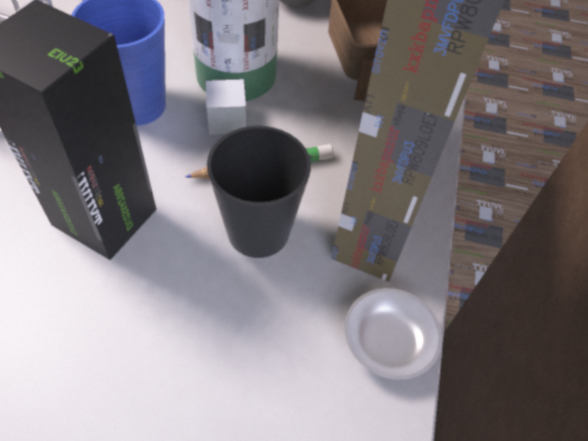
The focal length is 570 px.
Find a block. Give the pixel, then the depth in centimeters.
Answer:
(225, 106), 54.5 centimeters

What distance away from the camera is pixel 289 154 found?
0.46m

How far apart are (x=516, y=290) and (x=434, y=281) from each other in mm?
518

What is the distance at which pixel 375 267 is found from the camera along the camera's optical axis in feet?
1.57

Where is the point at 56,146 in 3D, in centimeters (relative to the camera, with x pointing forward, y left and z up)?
(37.1, 15.6, 4.8)

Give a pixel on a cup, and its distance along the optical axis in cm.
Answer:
[258,178], 49.5 cm

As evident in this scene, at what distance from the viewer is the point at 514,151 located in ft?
5.82

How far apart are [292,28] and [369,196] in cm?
34.2

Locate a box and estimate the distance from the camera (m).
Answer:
[67, 122], 0.358 m

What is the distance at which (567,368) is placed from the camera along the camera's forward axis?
0.69 m

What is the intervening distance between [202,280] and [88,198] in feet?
0.39

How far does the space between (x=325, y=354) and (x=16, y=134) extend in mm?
279

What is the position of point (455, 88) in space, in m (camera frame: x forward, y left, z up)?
(0.313, -0.088, 0.072)

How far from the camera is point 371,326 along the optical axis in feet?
1.51

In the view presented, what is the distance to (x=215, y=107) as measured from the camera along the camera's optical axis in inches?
21.43

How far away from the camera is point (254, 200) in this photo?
515 millimetres

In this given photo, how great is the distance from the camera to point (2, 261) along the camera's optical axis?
1.570 ft
